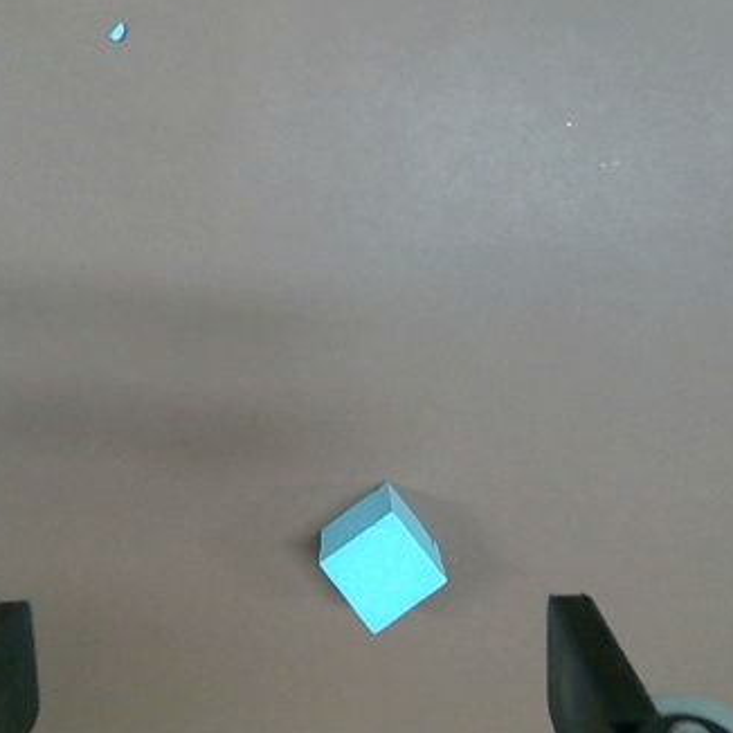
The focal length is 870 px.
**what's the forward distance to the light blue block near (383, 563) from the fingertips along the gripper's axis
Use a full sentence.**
The approach depth from the fingertips to the light blue block near (383, 563) is about 36.3 centimeters.

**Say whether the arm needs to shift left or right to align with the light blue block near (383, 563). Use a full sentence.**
For alignment with the light blue block near (383, 563), the direction of travel is right.

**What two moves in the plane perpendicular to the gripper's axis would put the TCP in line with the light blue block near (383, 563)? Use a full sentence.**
The in-plane displacement from the gripper axis to the light blue block near (383, 563) amounts to 3.4 centimeters to the right and 15.3 centimeters down.

